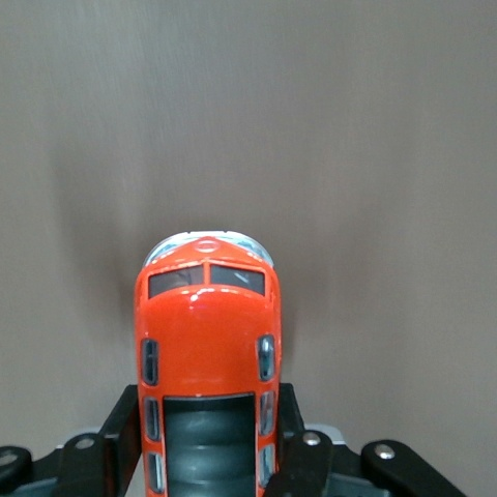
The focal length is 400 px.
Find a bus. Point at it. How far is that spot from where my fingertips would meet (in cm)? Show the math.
Where the fingertips would meet: pixel (209, 404), depth ≈ 16.4 cm
Bus: pixel (207, 290), depth ≈ 11.4 cm
Ahead = object depth − fingertip depth = 11.4 − 16.4 = -5.0 cm
Right of the fingertips ≈ 0.3 cm
Down from the fingertips ≈ -5.2 cm
Total distance = √(ahead² + right² + down²) = √((-5.0)² + 0.3² + (-5.2)²) = 7.2 cm
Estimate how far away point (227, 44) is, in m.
0.153
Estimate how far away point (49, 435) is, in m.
0.173
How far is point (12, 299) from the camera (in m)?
0.163
